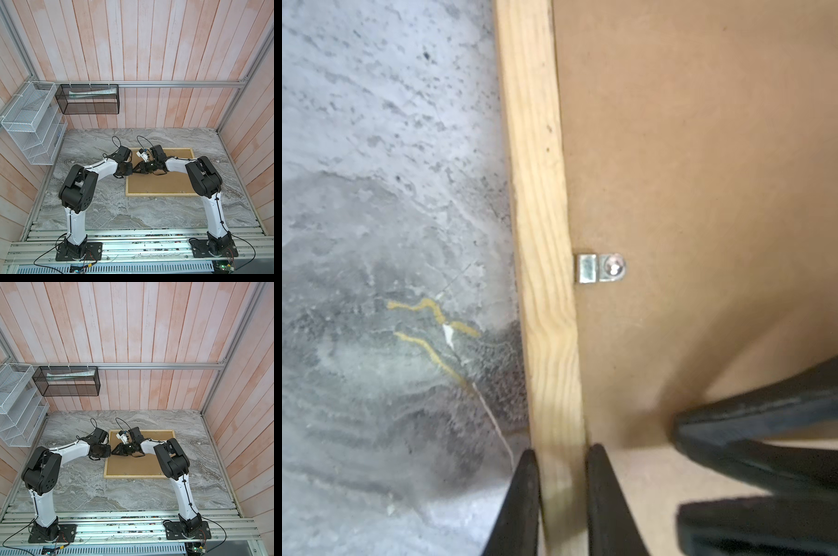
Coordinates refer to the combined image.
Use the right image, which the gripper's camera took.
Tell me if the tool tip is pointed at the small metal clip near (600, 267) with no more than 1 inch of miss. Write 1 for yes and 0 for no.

0

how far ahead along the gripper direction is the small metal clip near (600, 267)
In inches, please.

~1.3 inches

